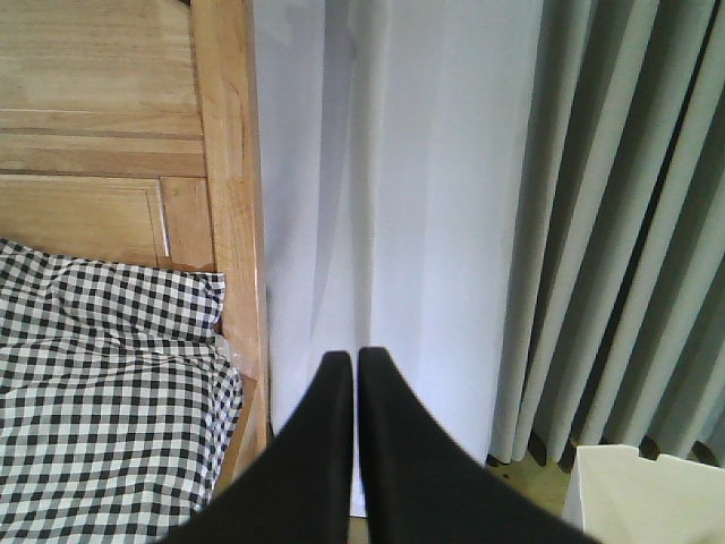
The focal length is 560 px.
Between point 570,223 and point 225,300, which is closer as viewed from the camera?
point 225,300

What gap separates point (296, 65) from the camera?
82.7 centimetres

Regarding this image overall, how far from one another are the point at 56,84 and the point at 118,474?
47.7 cm

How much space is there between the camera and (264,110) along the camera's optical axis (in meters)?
0.843

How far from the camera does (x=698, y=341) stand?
1.155 m

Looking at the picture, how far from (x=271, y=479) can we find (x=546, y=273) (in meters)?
1.048

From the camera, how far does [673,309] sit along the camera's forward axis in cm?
107.9

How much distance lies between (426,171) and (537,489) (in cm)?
80.0

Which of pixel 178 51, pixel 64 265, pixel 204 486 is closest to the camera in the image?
pixel 204 486

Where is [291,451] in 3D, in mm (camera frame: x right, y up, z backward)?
(-8, -28, -79)

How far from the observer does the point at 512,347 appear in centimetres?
109.5

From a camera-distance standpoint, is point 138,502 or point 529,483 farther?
point 529,483

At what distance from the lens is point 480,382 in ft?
3.218

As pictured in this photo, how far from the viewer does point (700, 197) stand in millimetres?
998

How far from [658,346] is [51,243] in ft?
3.610

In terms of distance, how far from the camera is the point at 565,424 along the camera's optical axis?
47.75 inches

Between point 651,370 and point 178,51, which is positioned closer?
point 178,51

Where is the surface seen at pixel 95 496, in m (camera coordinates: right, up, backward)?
(-0.255, -0.250, -0.572)

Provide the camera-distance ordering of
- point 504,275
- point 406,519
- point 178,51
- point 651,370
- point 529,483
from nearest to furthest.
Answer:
1. point 406,519
2. point 178,51
3. point 504,275
4. point 651,370
5. point 529,483

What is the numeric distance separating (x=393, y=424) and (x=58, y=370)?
698 mm

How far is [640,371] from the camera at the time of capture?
3.828 feet

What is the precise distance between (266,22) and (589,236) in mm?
657

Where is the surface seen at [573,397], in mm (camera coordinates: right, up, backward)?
(467, -309, -1177)
